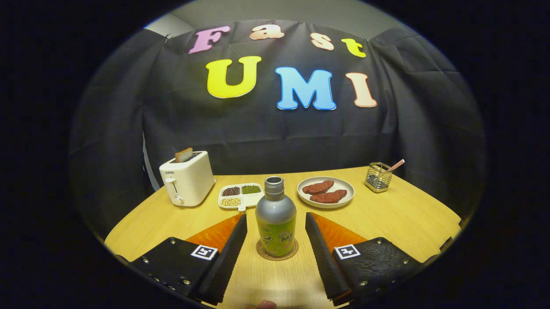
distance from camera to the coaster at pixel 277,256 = 21.4cm
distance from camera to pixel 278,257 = 21.5cm
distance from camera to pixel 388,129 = 74.4cm
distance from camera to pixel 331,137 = 75.1cm
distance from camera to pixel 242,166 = 73.8cm
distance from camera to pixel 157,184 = 70.7cm
